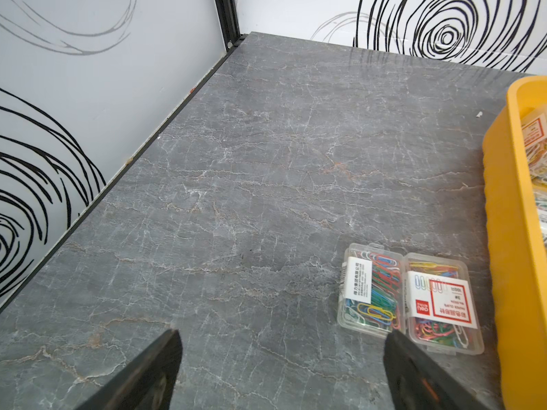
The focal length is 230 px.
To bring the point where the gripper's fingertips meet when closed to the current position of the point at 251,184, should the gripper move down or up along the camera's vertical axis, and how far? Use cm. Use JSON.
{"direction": "up", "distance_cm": 7.5}

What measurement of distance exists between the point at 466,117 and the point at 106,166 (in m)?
0.541

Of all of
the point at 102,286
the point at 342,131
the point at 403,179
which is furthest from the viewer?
the point at 342,131

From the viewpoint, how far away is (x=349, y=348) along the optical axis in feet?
0.628

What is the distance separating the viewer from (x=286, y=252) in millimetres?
240

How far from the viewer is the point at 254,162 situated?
1.010 ft

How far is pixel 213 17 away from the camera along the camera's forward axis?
48.9 centimetres

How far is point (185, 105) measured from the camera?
1.255ft

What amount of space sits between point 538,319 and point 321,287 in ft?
0.481

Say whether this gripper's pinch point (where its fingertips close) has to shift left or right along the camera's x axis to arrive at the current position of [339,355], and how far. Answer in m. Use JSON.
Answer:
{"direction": "right", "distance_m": 0.052}

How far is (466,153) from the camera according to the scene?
0.289 meters

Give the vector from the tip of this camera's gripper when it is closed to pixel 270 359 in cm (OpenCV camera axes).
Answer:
(-0.7, 7.1, 9.8)

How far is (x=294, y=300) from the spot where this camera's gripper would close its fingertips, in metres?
0.126

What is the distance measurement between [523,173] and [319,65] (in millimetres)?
340

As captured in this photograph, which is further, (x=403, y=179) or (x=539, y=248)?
(x=403, y=179)

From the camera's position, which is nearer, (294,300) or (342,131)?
(294,300)

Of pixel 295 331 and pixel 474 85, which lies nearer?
pixel 295 331

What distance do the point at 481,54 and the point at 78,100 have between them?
0.650m

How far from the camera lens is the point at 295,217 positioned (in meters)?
0.260

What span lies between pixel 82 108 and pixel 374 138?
0.395 m

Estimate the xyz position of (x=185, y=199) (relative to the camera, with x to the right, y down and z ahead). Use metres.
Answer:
(-0.107, -0.007, 0.286)

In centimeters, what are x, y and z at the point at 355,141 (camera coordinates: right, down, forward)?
(11.3, -8.1, 31.3)

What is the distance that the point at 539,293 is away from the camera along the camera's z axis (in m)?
0.138

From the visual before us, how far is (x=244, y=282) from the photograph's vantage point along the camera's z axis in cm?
22.7

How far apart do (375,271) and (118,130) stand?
40.4cm

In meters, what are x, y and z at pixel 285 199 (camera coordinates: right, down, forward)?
(0.015, -0.006, 0.274)

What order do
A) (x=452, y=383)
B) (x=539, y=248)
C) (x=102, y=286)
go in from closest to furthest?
(x=452, y=383) → (x=539, y=248) → (x=102, y=286)
